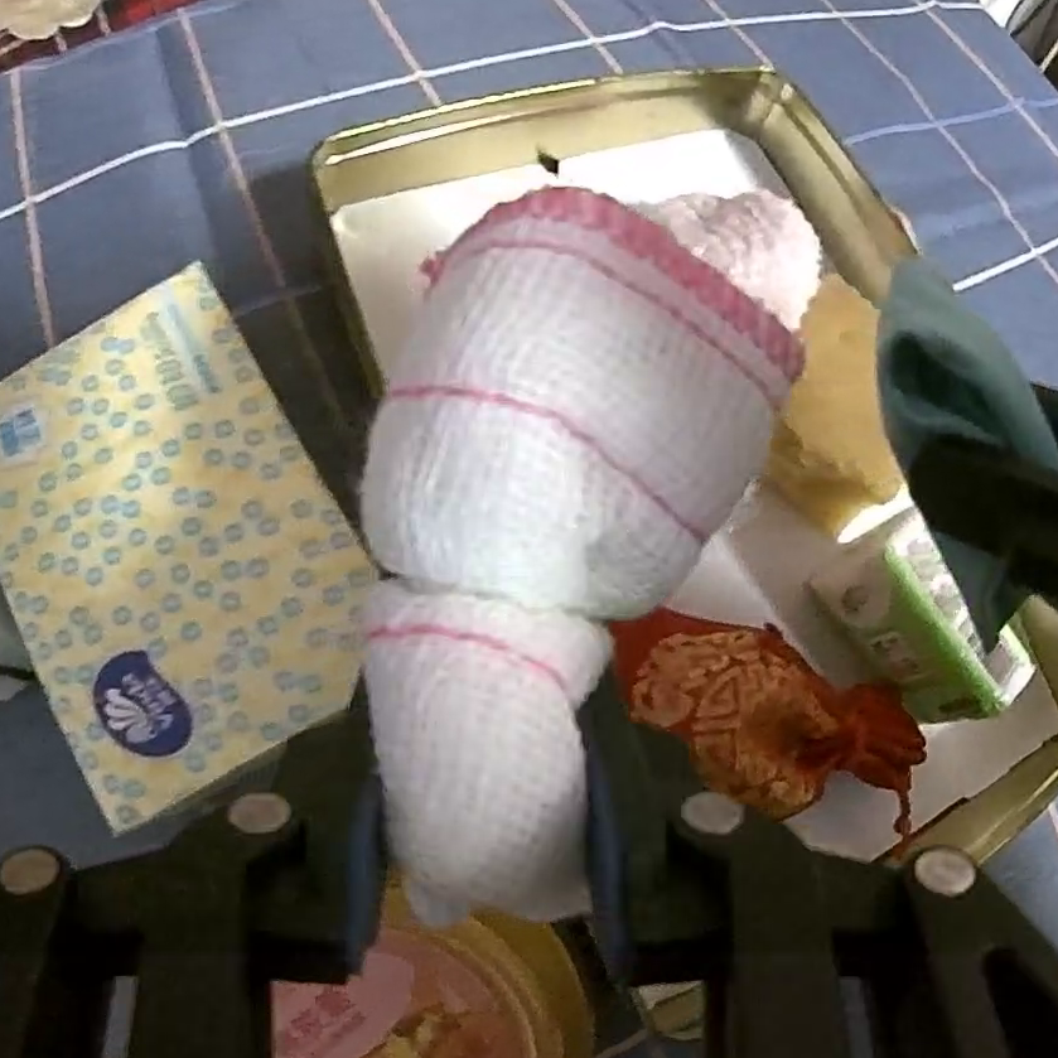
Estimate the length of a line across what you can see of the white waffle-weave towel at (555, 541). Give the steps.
Actual size ≈ 4.7 cm
Edge pixels: (364, 470), (676, 587)
Size in the image = √((676 − 364)² + (587 − 470)²) = 333 px
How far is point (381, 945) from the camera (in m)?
0.15
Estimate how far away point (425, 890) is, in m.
0.08
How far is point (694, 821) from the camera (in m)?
0.07
